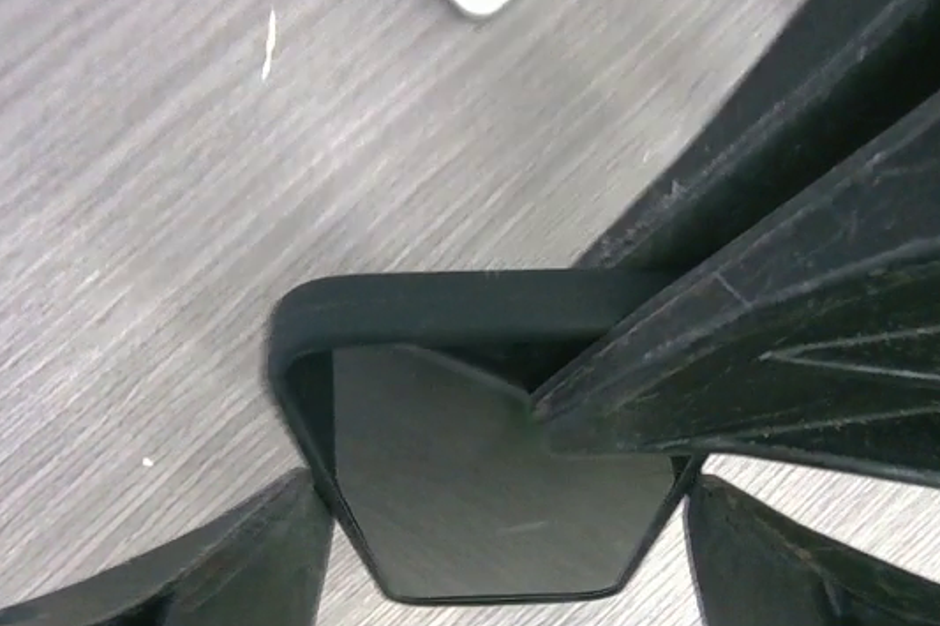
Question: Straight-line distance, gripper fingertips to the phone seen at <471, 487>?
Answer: Around 0.7in to the phone seen at <471, 487>.

